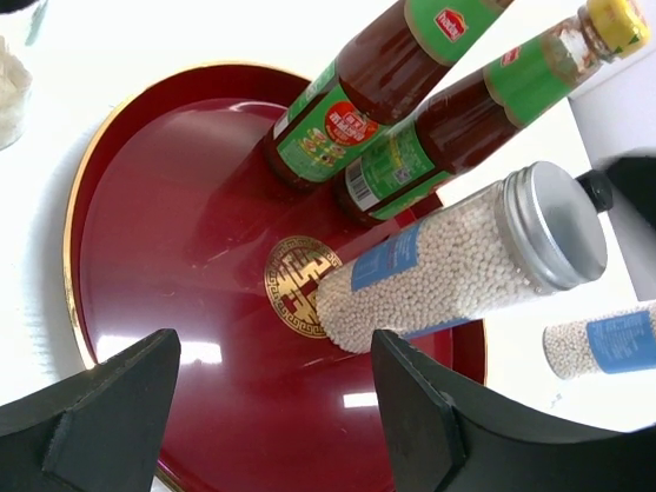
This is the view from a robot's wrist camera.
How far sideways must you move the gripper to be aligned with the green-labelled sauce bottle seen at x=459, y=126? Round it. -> Right 10 centimetres.
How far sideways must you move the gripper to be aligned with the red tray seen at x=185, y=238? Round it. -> Left 5 centimetres.
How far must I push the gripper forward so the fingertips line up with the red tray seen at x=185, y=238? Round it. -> 11 centimetres.
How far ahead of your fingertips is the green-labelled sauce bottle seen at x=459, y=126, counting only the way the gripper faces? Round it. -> 15 centimetres.
